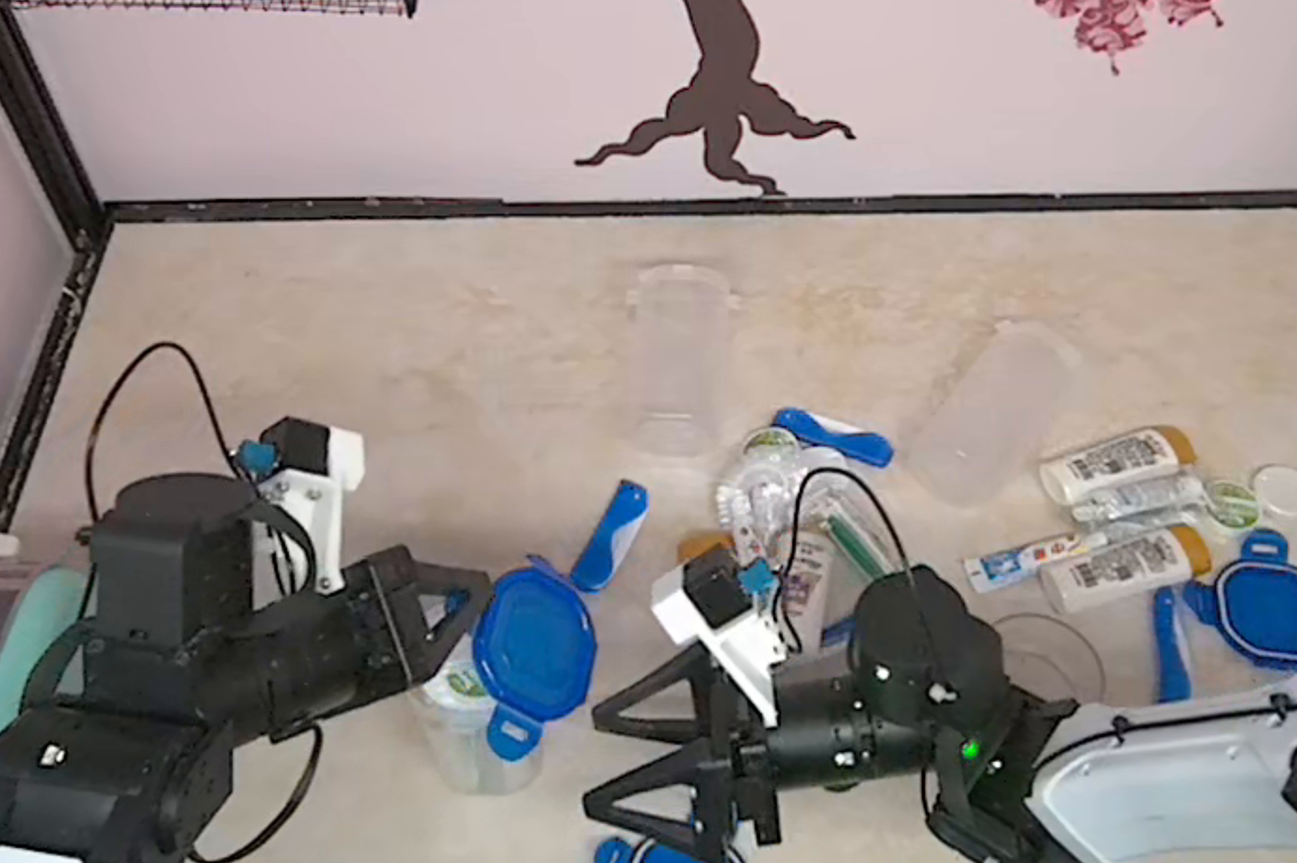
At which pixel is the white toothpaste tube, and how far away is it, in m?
(984, 571), 0.996 m
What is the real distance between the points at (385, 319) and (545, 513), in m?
0.238
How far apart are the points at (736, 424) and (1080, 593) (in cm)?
28.9
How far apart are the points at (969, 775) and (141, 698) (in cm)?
40.9
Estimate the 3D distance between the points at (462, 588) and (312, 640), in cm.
11.2
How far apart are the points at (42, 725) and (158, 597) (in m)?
0.063
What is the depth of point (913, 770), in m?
0.692
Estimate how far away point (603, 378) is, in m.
1.125
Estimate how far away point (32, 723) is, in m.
0.534
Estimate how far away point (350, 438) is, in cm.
71.0
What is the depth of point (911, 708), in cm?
68.2
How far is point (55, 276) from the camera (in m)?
1.253
